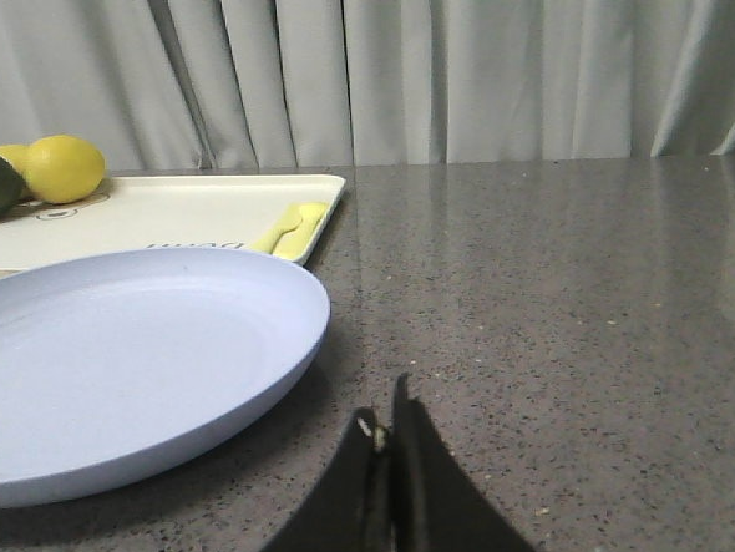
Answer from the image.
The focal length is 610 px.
[request] Say whether the plate located at (127, 360) is left of the gripper. (Y/N)
[reply] Y
[request] Would moving the gripper 0.091 meters in its pointing direction leave it still before the plate located at (127, 360)? (Y/N)
[reply] Y
